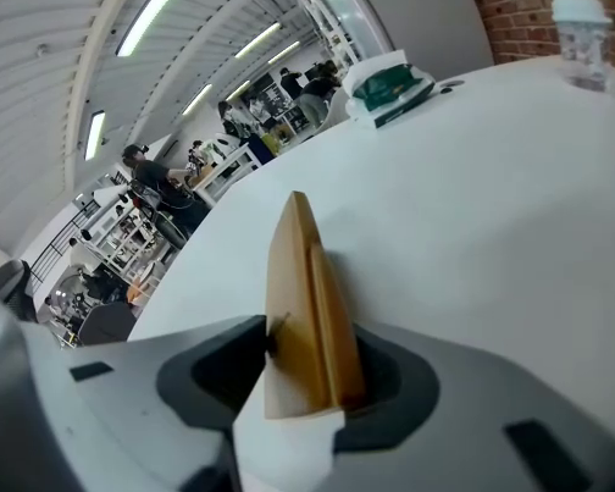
How far from pixel (377, 209) is pixel (382, 75)? Give it in centimeters. Leave out the unit.
Answer: 29.5
Measure how far pixel (198, 191) and pixel (297, 67) are from each other. Give it in centimeters. Leave out the unit.
Answer: 443.5
How far apart, point to point, are pixel (228, 93) and pixel (258, 216)? Give it in centimeters. Leave out the unit.
Answer: 551.0
depth from camera for pixel (258, 216)
Give it in centimeters. Leave out the unit.
Answer: 32.0
Find the distance between pixel (382, 75) and the camera. Give it in centimeters. Leave out the unit.
Answer: 24.5
